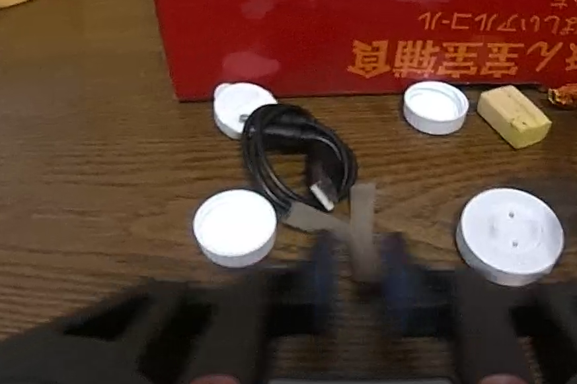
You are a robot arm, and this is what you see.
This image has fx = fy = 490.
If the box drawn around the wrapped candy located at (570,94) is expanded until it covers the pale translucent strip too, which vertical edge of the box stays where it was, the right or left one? Right.
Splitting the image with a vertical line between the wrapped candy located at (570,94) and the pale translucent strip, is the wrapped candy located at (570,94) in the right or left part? Right.
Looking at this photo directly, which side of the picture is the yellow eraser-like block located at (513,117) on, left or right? Right.
